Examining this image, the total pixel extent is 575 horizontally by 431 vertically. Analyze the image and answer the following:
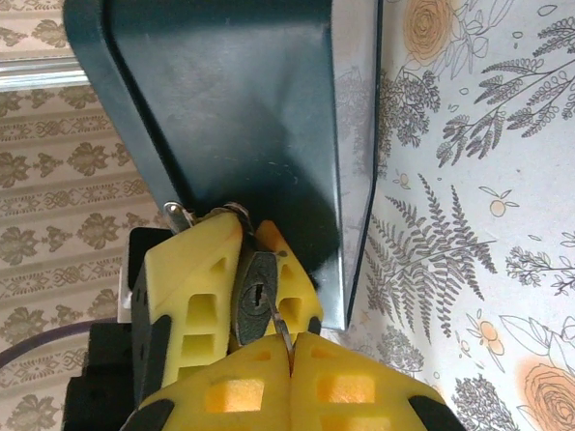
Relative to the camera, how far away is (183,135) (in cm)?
12.1

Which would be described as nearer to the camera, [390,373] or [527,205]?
[390,373]

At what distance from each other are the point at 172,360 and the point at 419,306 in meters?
0.186

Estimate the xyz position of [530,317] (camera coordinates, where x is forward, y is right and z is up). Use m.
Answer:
(0.169, 0.109, -0.046)

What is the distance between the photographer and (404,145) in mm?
234

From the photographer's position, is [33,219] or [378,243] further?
[33,219]

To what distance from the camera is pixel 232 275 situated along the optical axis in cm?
12.2

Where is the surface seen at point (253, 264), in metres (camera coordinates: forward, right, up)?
(0.121, -0.011, -0.016)

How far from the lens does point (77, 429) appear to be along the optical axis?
13.5 centimetres

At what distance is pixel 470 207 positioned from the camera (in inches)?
7.53

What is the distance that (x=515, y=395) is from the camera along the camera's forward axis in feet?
0.609

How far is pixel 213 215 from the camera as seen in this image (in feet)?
0.454

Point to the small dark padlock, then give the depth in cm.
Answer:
(252,304), 12.3 cm

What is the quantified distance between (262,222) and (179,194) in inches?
1.27

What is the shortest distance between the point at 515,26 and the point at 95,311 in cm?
70.6

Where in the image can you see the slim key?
(281, 330)

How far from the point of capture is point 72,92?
2.401 feet

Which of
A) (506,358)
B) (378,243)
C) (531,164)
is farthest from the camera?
(378,243)

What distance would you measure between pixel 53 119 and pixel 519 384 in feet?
2.676
